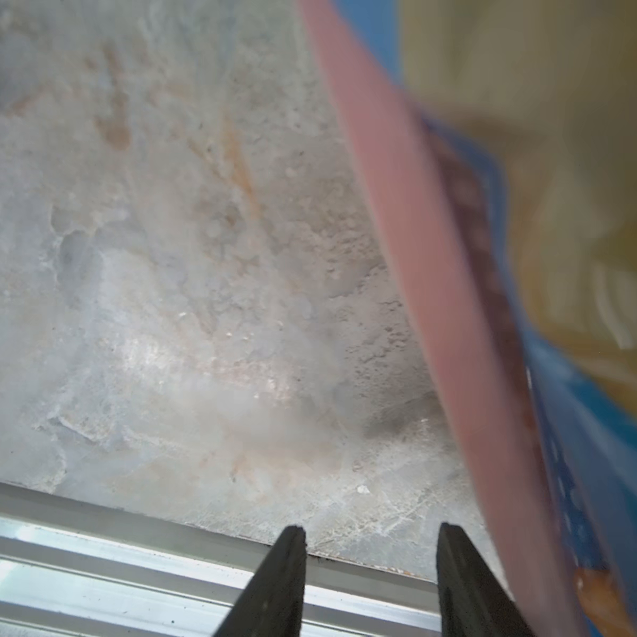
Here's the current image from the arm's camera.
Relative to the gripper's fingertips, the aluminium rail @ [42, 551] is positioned 6in left, 2in down and 1in forward.
